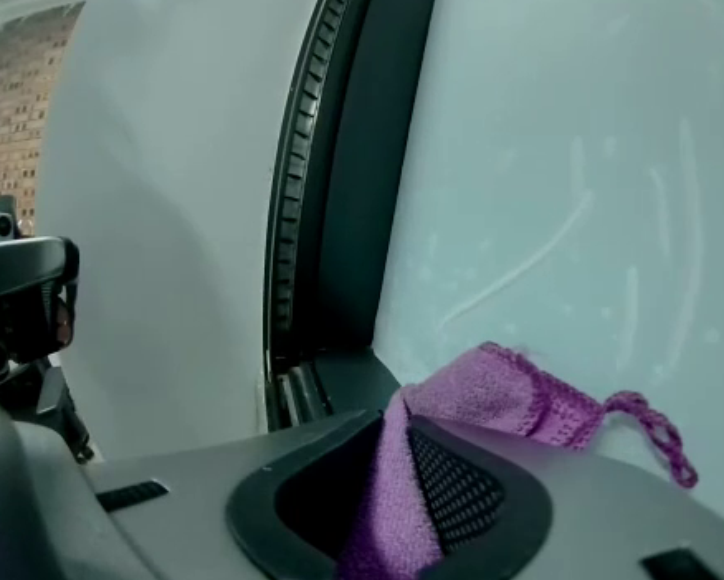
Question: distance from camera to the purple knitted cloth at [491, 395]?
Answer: The camera is 96 millimeters from the purple knitted cloth at [491, 395].

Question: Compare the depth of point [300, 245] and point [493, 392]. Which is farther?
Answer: Point [300, 245], I'd say.

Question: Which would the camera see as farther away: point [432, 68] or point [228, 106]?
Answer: point [228, 106]

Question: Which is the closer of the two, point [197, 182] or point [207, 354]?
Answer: Going with point [197, 182].

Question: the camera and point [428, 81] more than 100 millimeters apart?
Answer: Yes.

